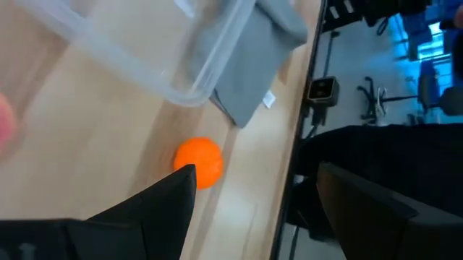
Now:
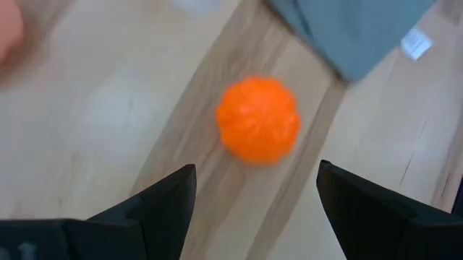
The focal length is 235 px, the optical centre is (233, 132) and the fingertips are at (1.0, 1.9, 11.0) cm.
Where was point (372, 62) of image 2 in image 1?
[251, 113]
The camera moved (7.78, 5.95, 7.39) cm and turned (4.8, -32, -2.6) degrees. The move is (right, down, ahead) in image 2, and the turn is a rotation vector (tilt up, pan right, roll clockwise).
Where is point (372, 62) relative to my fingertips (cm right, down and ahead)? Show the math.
In image 1: (251, 113)
Lens distortion: small
With the camera's turn undone = (251, 113) rotated by (-4.8, 32, 2.6) degrees = (406, 136)
Parallax in y = 136 - 62 = 74 px
Pixels from centre = 136 - 132 = 4 px
Depth = (focal length · move down - pixels from centre · move ahead) / parallax = (235 · 5.95 - 4 · 7.39) / 74 = (1398.25 - 29.56) / 74 = 1368.69 / 74 = 18.5 cm
Right of the camera ≈ 11.1 cm
Down from the camera ≈ -5.6 cm
Offset = (right, down, depth) - fingertips = (11.1, -5.6, 18.5) - (1.0, 1.9, 11.0) = (10.1, -7.5, 7.5) cm
If I closed now, would that point be between the fingertips? no
